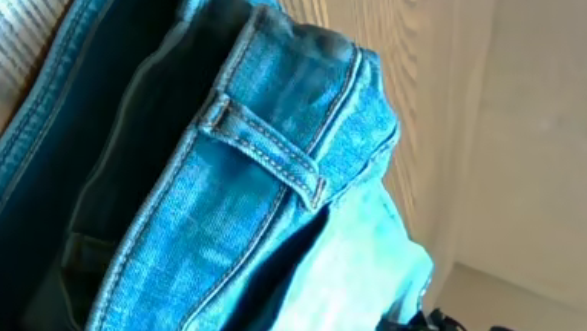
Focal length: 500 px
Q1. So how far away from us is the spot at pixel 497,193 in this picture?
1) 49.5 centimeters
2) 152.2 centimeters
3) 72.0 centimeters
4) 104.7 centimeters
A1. 4)

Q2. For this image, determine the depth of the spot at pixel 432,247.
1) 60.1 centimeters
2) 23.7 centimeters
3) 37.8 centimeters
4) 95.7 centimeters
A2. 4)

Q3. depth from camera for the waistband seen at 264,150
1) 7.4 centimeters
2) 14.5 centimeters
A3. 2)

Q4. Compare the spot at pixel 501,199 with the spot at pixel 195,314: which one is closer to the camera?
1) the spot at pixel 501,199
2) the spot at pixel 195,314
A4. 2)

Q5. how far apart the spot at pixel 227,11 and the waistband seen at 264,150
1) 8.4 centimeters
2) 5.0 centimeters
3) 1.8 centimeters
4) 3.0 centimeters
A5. 2)

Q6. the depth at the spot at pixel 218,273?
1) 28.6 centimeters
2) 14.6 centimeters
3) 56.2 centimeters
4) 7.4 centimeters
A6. 2)

